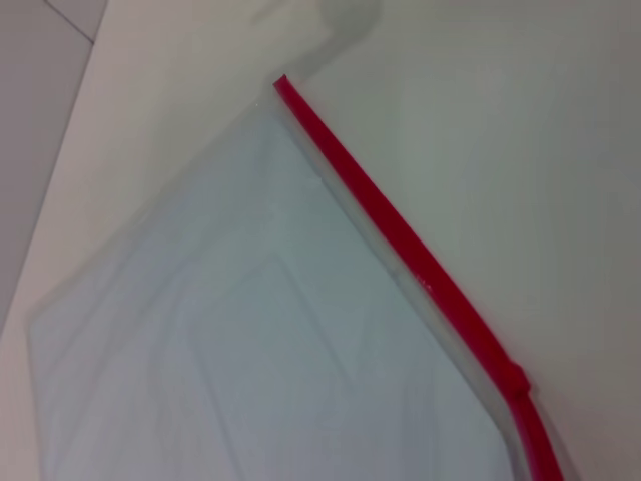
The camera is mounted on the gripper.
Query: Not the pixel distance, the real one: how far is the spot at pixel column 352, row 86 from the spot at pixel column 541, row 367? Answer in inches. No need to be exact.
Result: 7 in.
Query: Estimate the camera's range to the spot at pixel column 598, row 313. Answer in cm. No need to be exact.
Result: 21 cm.
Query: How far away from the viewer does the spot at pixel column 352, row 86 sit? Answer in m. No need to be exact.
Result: 0.33 m.
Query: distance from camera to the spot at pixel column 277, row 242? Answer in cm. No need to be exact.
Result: 32 cm.
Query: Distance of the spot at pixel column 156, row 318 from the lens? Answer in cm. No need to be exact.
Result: 36 cm.
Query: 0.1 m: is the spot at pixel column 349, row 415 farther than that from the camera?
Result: Yep.
